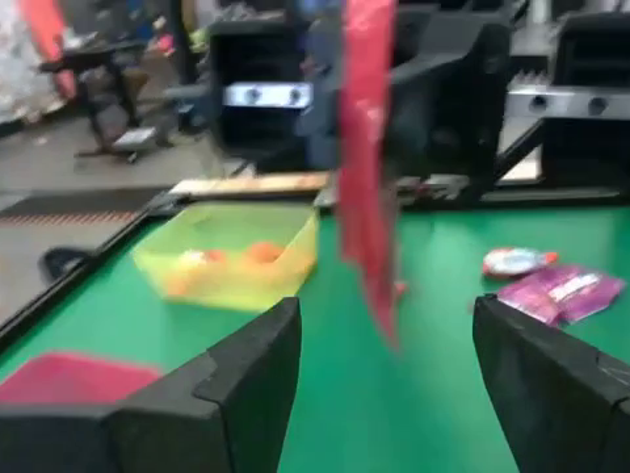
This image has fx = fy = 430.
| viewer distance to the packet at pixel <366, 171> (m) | 0.10 |
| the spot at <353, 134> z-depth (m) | 0.10 |
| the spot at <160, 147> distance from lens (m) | 4.47 |
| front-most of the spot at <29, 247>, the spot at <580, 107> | spot at <580, 107> |
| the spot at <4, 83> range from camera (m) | 5.19 |
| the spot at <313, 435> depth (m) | 0.32 |
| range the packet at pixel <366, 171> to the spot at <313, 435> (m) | 0.28 |
